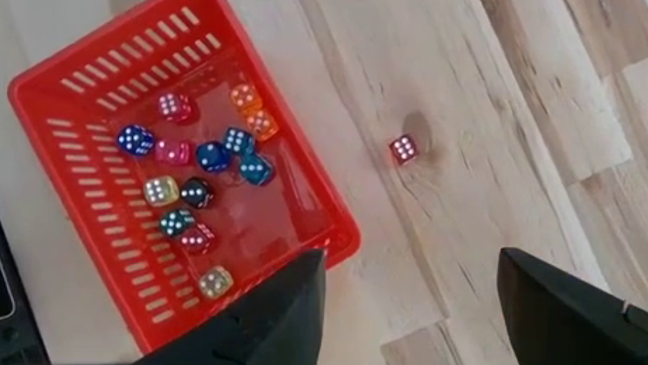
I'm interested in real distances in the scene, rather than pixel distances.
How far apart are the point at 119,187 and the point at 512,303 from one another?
0.746 feet

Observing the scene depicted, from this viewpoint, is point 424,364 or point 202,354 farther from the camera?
point 424,364

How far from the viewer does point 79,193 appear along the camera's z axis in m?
0.233

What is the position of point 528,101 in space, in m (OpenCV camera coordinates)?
(0.118, -0.047, 0.253)

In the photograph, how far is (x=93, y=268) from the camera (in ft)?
0.935

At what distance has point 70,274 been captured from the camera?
11.30 inches

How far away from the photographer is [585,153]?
9.68 inches

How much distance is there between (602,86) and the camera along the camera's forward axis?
0.247 meters

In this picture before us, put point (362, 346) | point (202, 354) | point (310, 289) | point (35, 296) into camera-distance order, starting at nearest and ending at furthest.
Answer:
point (202, 354) → point (310, 289) → point (362, 346) → point (35, 296)

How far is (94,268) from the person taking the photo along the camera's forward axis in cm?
28.5

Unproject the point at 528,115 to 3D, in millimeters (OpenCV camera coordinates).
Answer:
(118, -39, 252)

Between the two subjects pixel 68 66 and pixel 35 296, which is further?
pixel 35 296

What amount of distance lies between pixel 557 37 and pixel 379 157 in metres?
0.126

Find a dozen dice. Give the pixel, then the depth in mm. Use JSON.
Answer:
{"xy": [195, 195], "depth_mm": 262}

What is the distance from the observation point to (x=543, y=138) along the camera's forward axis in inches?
9.85

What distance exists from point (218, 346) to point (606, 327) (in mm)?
56

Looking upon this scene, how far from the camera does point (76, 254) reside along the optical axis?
0.287 metres
